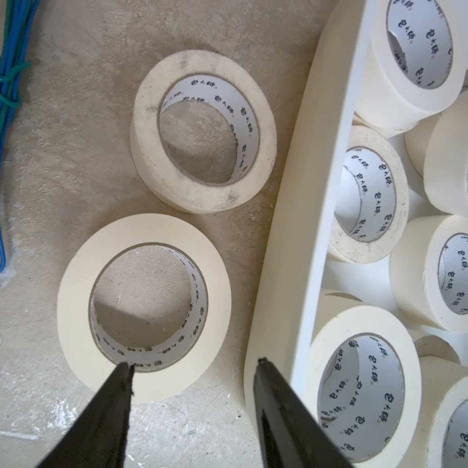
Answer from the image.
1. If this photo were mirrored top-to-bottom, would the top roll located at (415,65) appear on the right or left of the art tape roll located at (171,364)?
right
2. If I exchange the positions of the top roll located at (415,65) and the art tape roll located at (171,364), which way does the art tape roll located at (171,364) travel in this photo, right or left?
right
